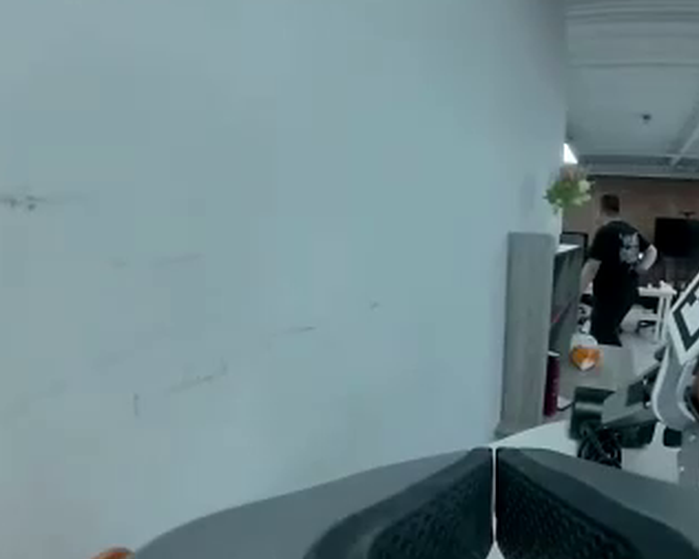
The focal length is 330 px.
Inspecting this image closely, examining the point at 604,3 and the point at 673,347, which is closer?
the point at 673,347

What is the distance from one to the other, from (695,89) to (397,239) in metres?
3.86

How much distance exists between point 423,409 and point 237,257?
0.44 meters

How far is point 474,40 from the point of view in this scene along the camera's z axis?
1.957 ft

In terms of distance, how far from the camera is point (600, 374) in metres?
1.14

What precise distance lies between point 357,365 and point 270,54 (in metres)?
0.37

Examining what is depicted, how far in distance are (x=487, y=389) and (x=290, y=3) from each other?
910mm

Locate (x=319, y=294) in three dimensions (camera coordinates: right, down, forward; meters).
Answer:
(-0.034, 0.017, 0.398)

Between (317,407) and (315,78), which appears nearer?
(315,78)

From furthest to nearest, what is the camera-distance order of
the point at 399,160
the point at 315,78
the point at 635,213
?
the point at 635,213 → the point at 399,160 → the point at 315,78

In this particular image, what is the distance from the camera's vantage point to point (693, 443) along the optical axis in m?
0.11

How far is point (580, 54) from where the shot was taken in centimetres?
202.3

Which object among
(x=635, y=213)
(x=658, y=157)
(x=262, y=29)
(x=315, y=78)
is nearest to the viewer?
(x=262, y=29)

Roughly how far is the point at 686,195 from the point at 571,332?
15.147 ft

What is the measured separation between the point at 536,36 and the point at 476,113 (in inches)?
28.53

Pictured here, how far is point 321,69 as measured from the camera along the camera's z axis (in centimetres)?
35.7

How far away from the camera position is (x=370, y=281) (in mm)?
460

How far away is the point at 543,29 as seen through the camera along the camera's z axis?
98.7 centimetres

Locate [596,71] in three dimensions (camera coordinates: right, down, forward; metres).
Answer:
(2.088, -2.039, 2.210)

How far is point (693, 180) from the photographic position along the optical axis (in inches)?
122.93

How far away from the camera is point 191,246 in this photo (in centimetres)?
29.2

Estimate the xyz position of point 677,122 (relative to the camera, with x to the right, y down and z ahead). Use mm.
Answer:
(3890, -2147, 2567)

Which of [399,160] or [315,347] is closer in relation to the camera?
[315,347]
